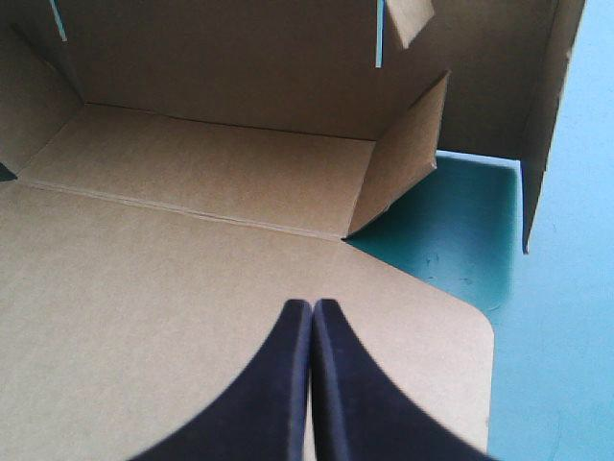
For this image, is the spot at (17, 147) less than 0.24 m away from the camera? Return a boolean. False
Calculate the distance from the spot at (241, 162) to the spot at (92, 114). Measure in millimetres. Approx. 157 mm.
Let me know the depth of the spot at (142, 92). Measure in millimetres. Approx. 395 mm.
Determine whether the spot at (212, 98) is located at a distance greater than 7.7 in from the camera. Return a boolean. True
